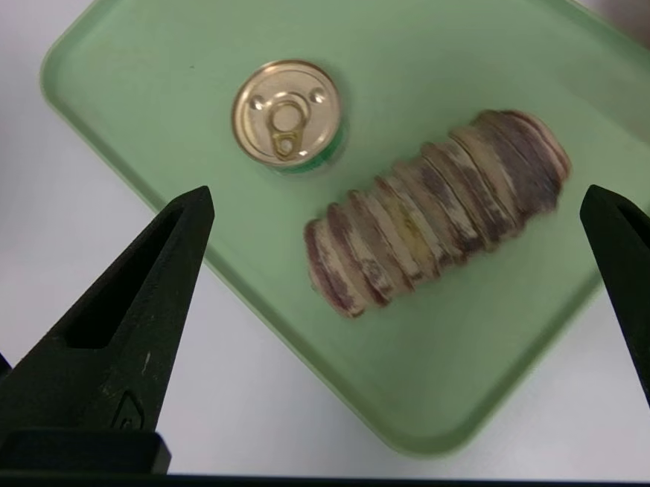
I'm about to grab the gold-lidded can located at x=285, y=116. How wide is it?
6.4 cm
